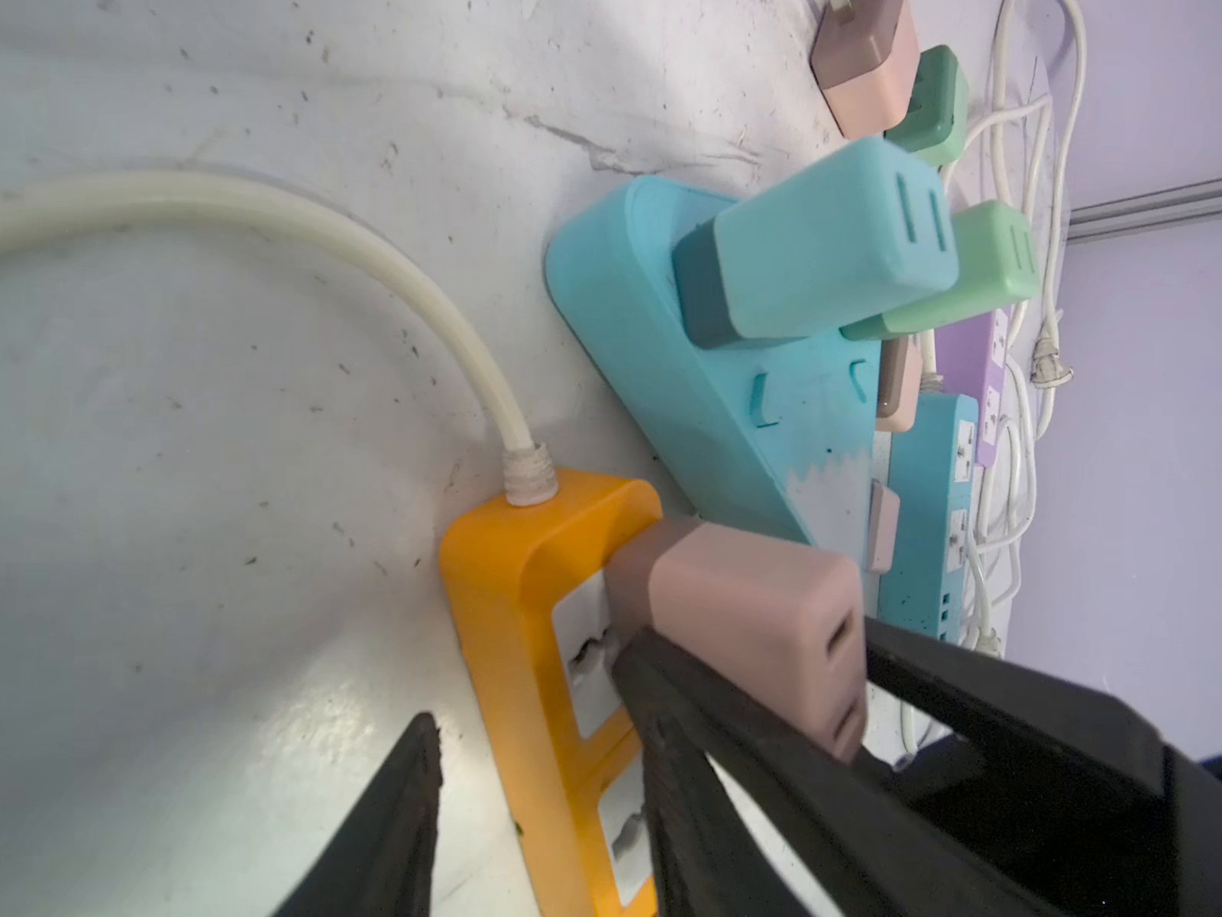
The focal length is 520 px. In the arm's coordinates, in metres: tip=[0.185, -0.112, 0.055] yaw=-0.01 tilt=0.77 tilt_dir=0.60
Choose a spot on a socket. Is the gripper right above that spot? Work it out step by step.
Socket: at (504, 635)
Spot straight below the gripper: (437, 660)
Error right in the image ≈ 0.004 m
Error up in the image ≈ 0.012 m
Image right, in the arm's axes = (cos(yaw), sin(yaw)) = (cos(-0.01), sin(-0.01)) = (1.000, -0.010)
Image up, in the arm's axes = (-sin(yaw), cos(yaw)) = (0.010, 1.000)
Move = error right × image right + error up × image up = 0.004 × (1.000, -0.010) + 0.012 × (0.010, 1.000) = (0.004, 0.012) m
Target = tip + move = (0.185, -0.112) + (0.004, 0.012) = (0.189, -0.100) m
Length of the move = √(0.004² + 0.012²) = 0.013 m
Lined up (within 0.02 m)? 0.013 < 0.02, so yes
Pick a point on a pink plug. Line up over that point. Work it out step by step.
Pink plug: at (743, 620)
Spot straight below the gripper: (437, 660)
Error right in the image ≈ 0.028 m
Error up in the image ≈ 0.022 m
Image right, in the arm's axes = (cos(yaw), sin(yaw)) = (cos(-0.01), sin(-0.01)) = (1.000, -0.010)
Image up, in the arm's axes = (-sin(yaw), cos(yaw)) = (0.010, 1.000)
Move = error right × image right + error up × image up = 0.028 × (1.000, -0.010) + 0.022 × (0.010, 1.000) = (0.028, 0.022) m
Target = tip + move = (0.185, -0.112) + (0.028, 0.022) = (0.213, -0.090) m
Length of the move = √(0.028² + 0.022²) = 0.036 m
Lined up to begin with (within 0.02 m)? 0.036 ≥ 0.02, so no
